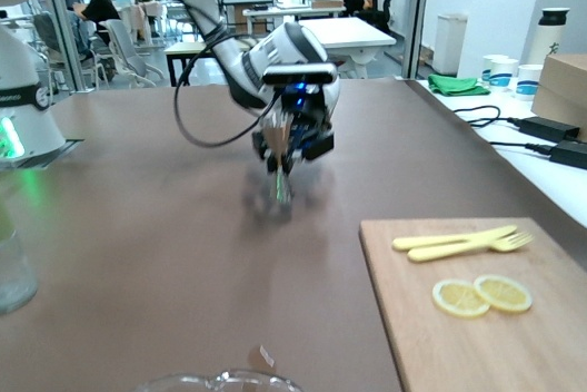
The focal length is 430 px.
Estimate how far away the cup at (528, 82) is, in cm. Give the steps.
Physical size: about 8.8 cm
Edge pixels: (526, 99), (531, 65)
Size in pixels = sqrt((531 - 526)^2 + (99 - 65)^2) = 34 px
Distance from the camera = focal length * physical size / size in pixels = 430 * 8.8 / 34 = 111.3 cm
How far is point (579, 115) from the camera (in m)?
0.886
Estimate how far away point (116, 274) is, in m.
0.559
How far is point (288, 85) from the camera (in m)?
0.583
